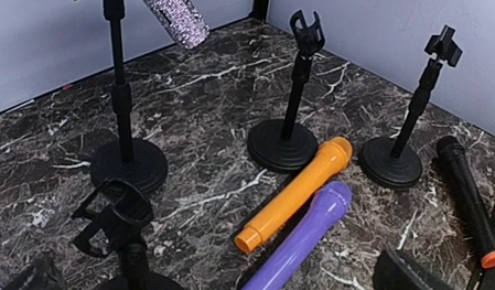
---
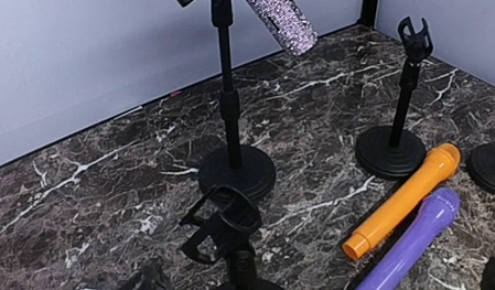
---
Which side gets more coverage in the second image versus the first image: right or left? left
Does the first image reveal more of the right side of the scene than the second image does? yes
